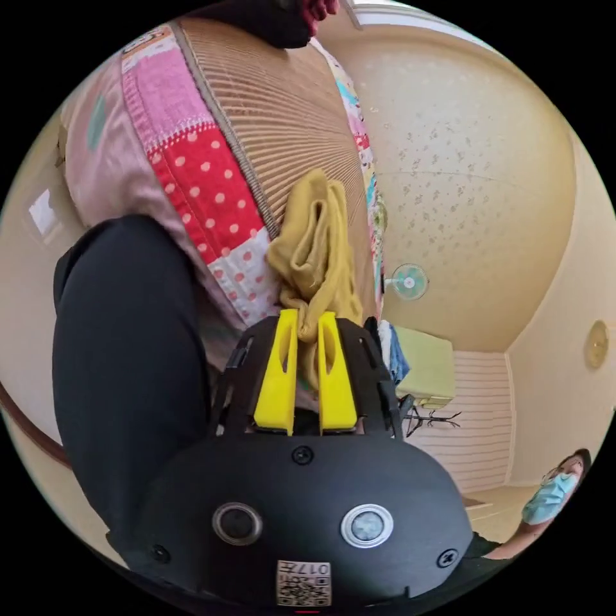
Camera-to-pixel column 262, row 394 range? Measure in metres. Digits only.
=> 0.07
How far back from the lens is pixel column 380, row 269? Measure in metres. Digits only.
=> 1.57
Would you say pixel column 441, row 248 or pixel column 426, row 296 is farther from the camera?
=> pixel column 426, row 296
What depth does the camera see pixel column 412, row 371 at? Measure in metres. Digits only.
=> 2.04
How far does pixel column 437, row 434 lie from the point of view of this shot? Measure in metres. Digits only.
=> 1.75
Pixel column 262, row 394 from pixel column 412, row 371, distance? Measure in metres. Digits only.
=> 2.47
